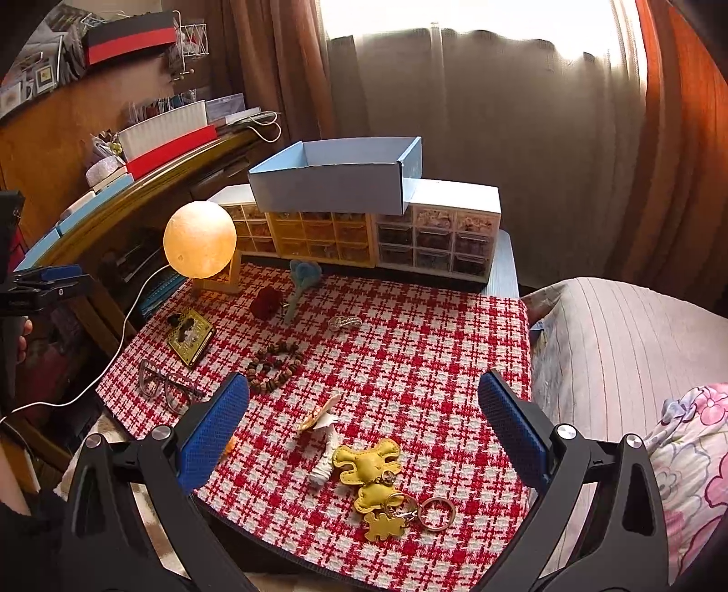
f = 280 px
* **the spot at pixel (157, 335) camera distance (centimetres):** 37.6
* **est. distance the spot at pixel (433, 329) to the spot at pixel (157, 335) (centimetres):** 43.3
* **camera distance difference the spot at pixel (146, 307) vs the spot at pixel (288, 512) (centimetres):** 28.0
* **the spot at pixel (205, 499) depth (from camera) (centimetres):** 19.3
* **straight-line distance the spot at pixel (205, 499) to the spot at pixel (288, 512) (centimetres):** 9.2
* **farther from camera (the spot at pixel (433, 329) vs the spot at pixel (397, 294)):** spot at pixel (397, 294)
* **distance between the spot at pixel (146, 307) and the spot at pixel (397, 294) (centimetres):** 51.8
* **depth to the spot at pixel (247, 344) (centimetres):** 34.9
